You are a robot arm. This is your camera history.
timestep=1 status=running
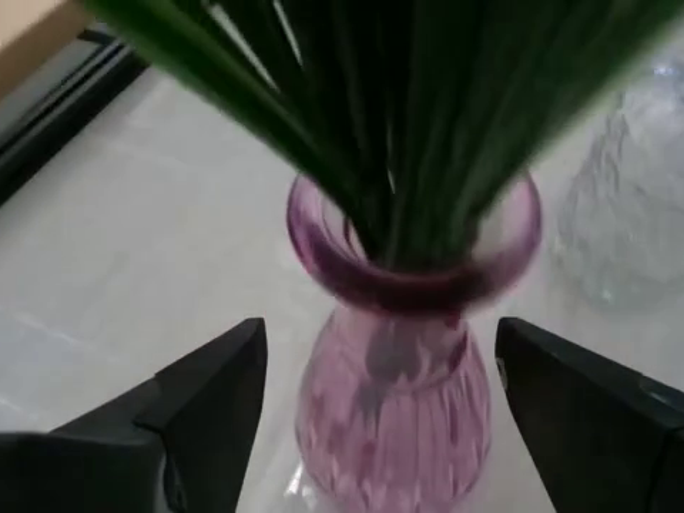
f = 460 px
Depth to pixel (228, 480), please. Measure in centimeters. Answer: 8.2 cm
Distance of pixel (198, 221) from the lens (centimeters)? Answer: 27.9 cm
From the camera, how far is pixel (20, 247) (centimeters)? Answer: 27.6 cm
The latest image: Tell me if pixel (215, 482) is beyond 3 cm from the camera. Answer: yes
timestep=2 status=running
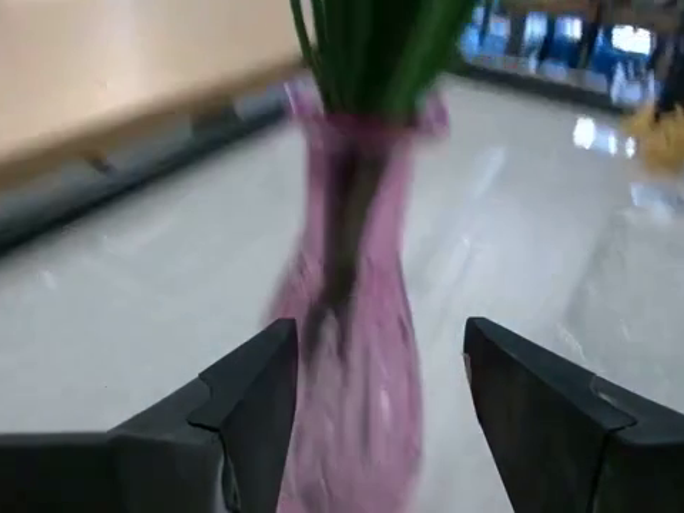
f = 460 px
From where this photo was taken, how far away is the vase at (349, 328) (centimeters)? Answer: 12.9 cm
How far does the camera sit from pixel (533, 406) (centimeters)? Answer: 7.4 cm
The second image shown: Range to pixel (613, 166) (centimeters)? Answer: 51.0 cm
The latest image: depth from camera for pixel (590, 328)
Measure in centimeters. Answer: 23.6 cm
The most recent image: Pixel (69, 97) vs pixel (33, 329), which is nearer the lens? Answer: pixel (33, 329)
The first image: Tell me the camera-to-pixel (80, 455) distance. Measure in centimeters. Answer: 4.3 cm
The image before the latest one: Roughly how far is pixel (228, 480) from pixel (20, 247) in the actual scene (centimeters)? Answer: 26.6 cm
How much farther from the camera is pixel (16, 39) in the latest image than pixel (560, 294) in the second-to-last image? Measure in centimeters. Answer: 32.1 cm
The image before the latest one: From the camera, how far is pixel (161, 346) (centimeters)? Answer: 23.2 cm
